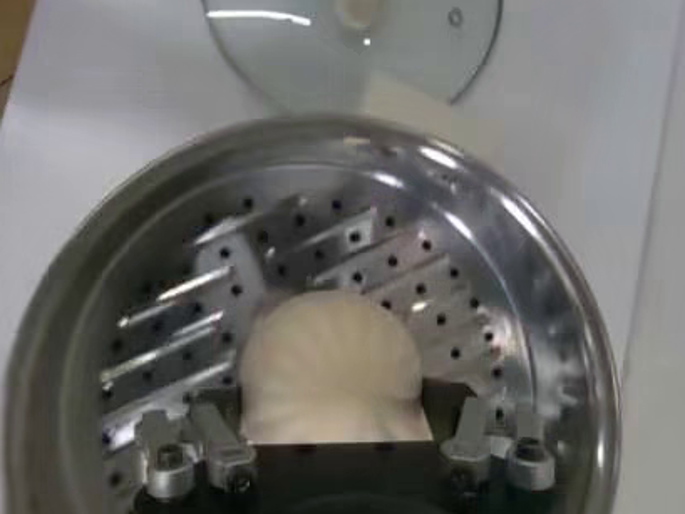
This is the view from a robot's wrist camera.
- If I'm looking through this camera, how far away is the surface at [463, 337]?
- 34.4 cm
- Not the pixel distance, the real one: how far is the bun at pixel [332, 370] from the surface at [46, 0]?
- 44.0 cm
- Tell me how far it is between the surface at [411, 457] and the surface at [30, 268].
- 40.0 cm
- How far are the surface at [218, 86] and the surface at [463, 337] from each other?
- 30.8 cm
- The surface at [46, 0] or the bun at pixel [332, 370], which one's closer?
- The bun at pixel [332, 370]
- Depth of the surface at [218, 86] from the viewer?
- 48.8 cm
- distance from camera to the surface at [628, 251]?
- 54.0 cm
